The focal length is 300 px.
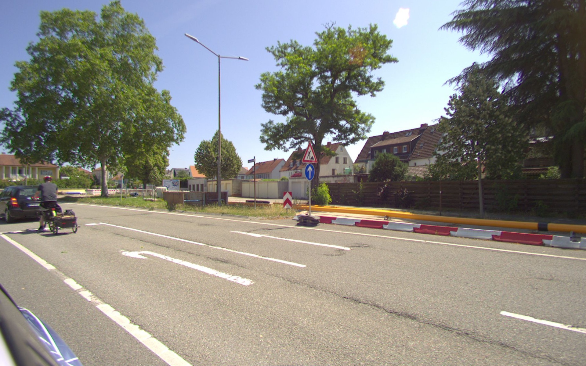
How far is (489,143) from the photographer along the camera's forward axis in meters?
13.5

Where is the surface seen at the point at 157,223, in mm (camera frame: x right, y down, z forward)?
(-5412, 1645, 12533)

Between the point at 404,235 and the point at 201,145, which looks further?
the point at 201,145

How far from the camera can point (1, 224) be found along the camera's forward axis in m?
13.1

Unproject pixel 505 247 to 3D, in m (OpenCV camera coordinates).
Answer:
(5.05, 1.48, 7.07)

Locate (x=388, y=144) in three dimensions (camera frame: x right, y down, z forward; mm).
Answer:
(17566, -6370, 53290)

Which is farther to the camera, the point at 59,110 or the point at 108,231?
the point at 59,110

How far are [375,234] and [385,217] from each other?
182 inches

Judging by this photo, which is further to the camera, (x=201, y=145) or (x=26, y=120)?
(x=201, y=145)

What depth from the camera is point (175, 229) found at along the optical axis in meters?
10.8

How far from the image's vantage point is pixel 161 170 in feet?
239

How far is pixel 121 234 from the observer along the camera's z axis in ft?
32.0

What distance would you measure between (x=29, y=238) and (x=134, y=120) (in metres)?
27.8

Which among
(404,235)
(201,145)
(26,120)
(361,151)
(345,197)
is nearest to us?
(404,235)

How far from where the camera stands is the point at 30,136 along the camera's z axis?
31.2 metres

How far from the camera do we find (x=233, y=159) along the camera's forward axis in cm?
3650

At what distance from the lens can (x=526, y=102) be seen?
18563 mm

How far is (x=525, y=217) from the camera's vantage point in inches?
583

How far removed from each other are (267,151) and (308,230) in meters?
17.0

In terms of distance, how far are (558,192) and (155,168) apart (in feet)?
233

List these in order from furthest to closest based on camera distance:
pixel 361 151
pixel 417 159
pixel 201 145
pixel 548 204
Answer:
pixel 361 151, pixel 417 159, pixel 201 145, pixel 548 204

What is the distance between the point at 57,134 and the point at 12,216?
72.6 feet

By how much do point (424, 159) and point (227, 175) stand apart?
1155 inches
